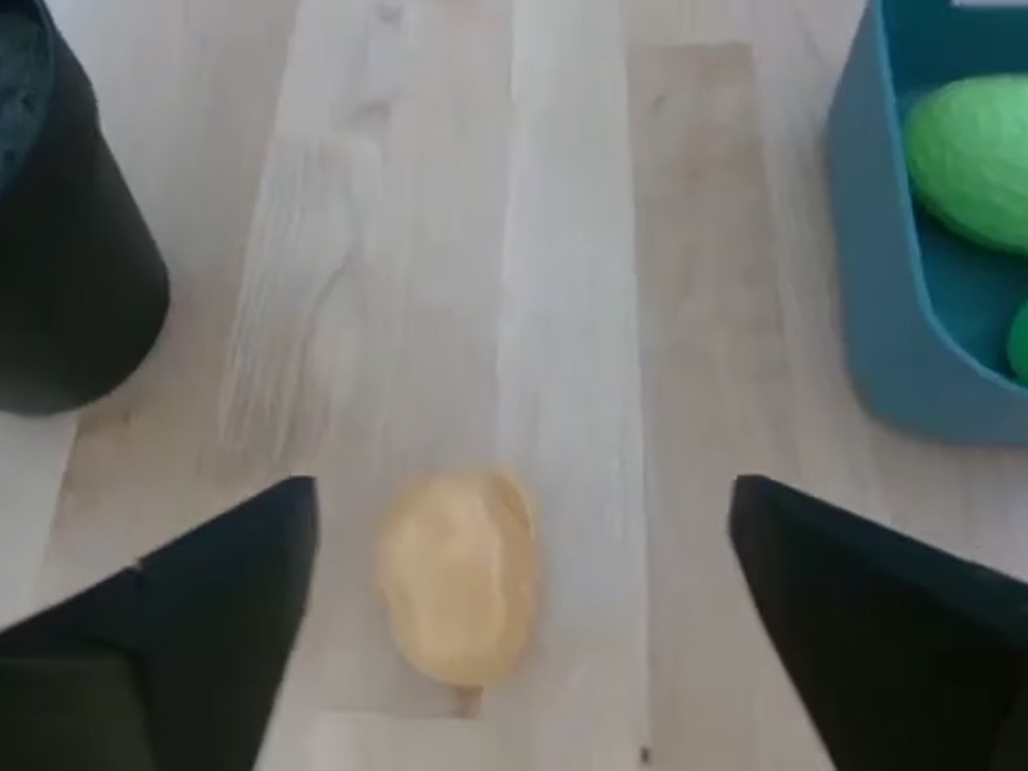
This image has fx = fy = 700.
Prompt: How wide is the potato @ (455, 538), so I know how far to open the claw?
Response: 41 mm

